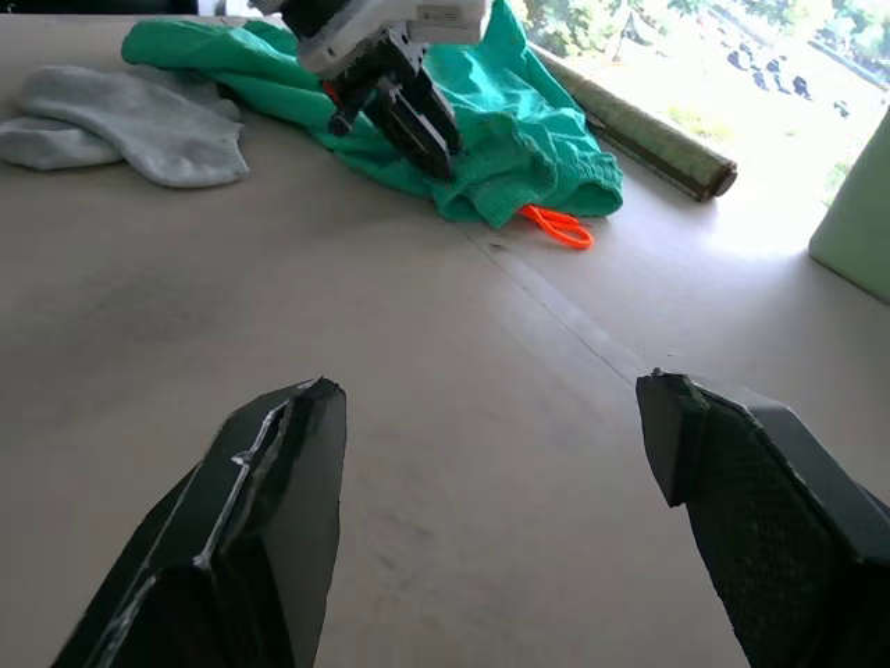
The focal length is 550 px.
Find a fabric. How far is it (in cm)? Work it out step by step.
Location: (164, 121)
Edges: (24, 109), (237, 138)
Apparent size = √((237 - 24)² + (138 - 109)²) = 215 px
Actual size ≈ 12.7 cm
Depth = focal length · actual size / apparent size = 550 · 12.7 / 215 = 32.5 cm
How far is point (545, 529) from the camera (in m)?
0.20
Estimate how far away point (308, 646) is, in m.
0.07
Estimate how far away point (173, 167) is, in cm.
31.8
